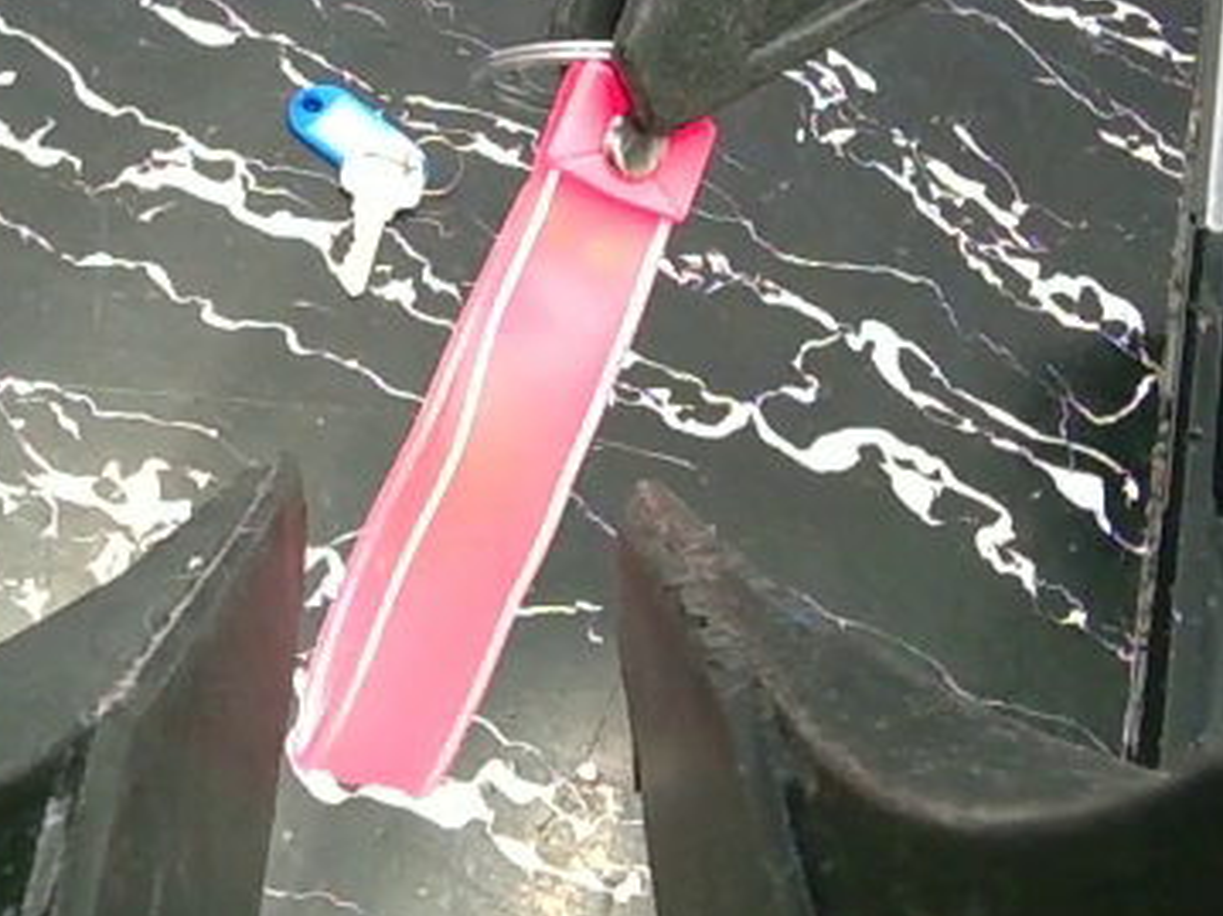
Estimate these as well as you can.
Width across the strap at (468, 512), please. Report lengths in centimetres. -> 2.0
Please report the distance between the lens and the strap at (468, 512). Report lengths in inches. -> 6.1
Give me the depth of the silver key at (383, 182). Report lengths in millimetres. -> 402
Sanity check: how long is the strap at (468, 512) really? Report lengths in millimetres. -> 80
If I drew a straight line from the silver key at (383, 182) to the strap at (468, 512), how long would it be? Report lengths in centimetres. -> 25.6
